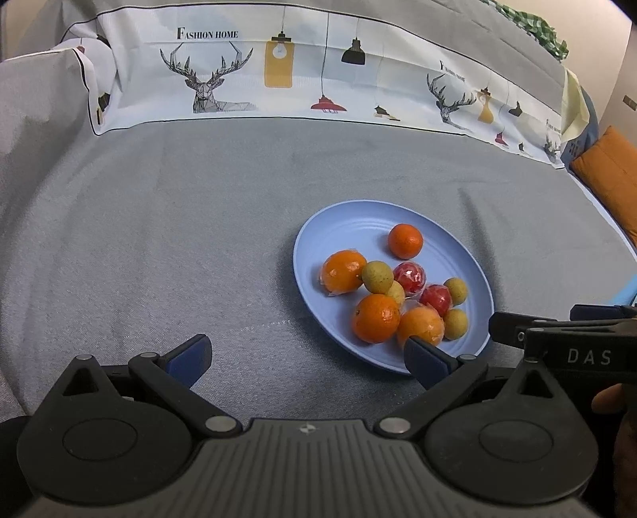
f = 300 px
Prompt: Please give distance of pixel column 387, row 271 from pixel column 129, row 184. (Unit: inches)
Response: ~12.2 in.

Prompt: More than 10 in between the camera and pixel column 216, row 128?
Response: Yes.

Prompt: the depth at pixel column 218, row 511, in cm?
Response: ~3.5 cm.

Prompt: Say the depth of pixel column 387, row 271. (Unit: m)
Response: ~0.229 m.

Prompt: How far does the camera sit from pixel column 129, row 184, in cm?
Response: ~30.3 cm.

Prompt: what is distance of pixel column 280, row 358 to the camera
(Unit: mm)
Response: ~207 mm.

